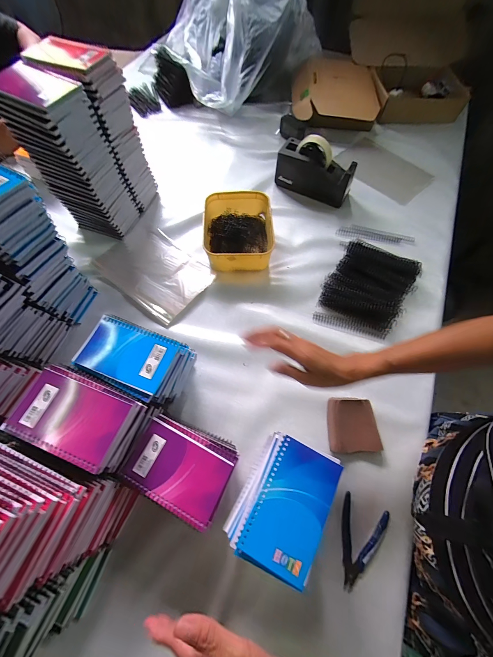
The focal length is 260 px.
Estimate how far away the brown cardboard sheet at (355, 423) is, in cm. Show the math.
Edge pixels: (351, 398), (351, 454)
Real size across the view: about 10.0 cm
Apparent size = 454 - 398 = 56 px
Depth = focal length * real size / apparent size = 260 * 10.0 / 56 = 46.4 cm
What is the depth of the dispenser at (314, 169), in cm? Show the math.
Edge pixels: (277, 152), (352, 180)
Real size across the view: about 21.0 cm
Apparent size = sqrt((352 - 277)^2 + (180 - 152)^2) = 80 px
Depth = focal length * real size / apparent size = 260 * 21.0 / 80 = 68.2 cm
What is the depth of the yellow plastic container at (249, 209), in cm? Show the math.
Edge pixels: (237, 191), (237, 272)
Real size across the view: about 19.5 cm
Apparent size = 272 - 191 = 81 px
Depth = focal length * real size / apparent size = 260 * 19.5 / 81 = 62.6 cm
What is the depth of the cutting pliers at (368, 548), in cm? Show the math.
Edge pixels: (347, 491), (349, 591)
Real size across the view: about 15.2 cm
Apparent size = sqrt((349 - 347)^2 + (591 - 491)^2) = 100 px
Depth = focal length * real size / apparent size = 260 * 15.2 / 100 = 39.5 cm
